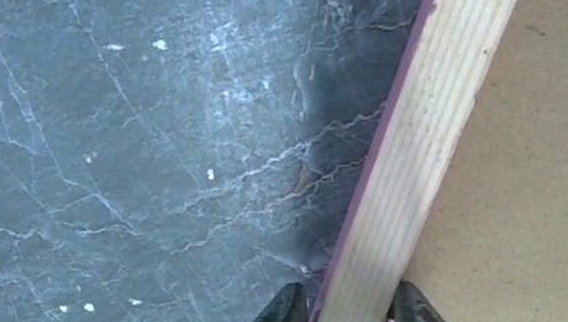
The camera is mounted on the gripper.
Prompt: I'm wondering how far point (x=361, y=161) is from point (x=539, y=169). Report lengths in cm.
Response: 4.4 cm

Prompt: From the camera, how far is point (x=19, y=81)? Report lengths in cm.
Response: 15.2 cm

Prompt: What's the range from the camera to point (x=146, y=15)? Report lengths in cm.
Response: 14.2 cm

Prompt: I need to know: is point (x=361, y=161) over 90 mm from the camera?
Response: yes

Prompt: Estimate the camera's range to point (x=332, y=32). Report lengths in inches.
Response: 5.4 in

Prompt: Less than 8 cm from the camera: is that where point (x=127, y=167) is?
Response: no

